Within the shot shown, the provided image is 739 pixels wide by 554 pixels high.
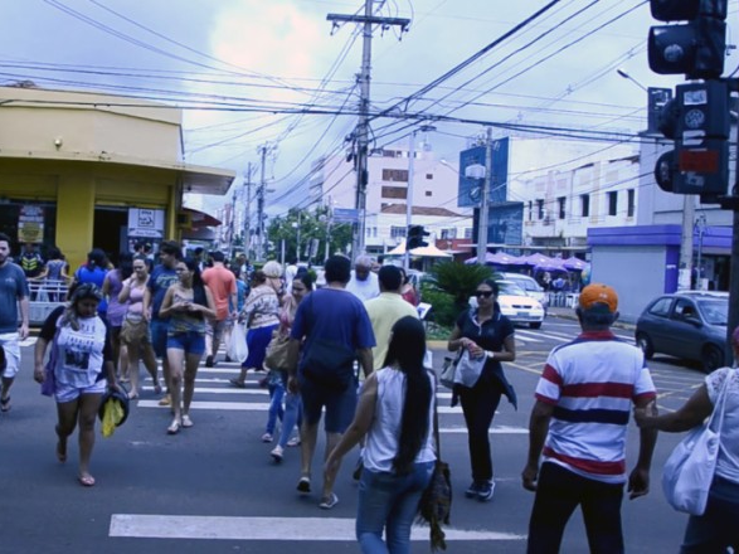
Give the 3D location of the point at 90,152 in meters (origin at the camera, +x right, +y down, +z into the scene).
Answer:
(-7.19, -3.19, 24.25)

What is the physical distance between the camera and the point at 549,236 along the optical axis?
190 ft

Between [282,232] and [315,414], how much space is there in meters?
67.2

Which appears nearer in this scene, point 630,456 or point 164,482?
point 164,482

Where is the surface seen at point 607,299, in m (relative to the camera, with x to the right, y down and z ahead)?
(1.21, 0.11, 4.93)

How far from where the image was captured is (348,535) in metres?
6.44

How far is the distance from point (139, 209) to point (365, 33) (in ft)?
29.6

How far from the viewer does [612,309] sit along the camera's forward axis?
4891 mm

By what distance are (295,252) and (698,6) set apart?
2718 inches

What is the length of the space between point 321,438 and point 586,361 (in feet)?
18.6

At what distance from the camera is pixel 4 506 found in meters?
6.66

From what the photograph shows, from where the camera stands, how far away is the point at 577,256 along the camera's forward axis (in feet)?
183

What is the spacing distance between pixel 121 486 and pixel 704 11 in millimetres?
5407

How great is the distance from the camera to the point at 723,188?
19.9ft

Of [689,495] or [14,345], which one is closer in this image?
[689,495]

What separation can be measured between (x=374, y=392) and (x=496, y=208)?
61125mm

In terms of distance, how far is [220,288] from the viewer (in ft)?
40.6

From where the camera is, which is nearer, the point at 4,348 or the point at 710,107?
the point at 710,107

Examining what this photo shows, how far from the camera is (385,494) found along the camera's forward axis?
4772mm

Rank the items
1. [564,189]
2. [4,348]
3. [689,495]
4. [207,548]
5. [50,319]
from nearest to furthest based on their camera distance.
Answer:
1. [689,495]
2. [207,548]
3. [50,319]
4. [4,348]
5. [564,189]

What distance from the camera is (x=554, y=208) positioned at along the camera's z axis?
57.5 meters

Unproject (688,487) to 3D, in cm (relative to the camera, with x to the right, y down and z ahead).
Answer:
(142, 94, 433)

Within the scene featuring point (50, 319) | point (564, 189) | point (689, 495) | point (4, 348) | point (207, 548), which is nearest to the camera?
point (689, 495)
